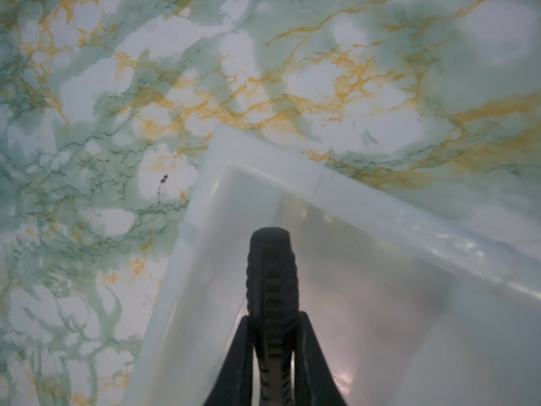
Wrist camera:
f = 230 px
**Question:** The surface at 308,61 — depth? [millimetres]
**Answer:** It's about 141 mm away.

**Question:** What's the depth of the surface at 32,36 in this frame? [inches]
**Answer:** Somewhere near 8.7 in.

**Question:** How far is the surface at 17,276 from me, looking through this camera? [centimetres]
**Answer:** 24.0 cm, roughly.

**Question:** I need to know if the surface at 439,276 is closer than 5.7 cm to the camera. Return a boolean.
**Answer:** False

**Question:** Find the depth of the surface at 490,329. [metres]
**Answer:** Roughly 0.118 m from the viewpoint.

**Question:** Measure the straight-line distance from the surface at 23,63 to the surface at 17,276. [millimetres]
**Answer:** Roughly 210 mm.

